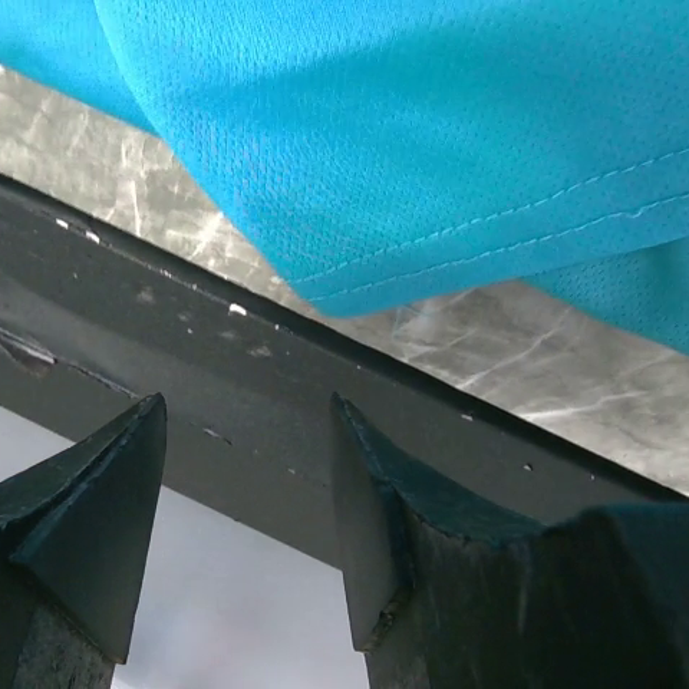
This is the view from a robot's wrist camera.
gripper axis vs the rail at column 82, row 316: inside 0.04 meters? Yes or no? No.
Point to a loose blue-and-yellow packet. I can't tell, because I don't see any loose blue-and-yellow packet.
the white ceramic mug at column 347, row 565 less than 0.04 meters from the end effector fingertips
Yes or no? I can't tell, because I don't see any white ceramic mug.
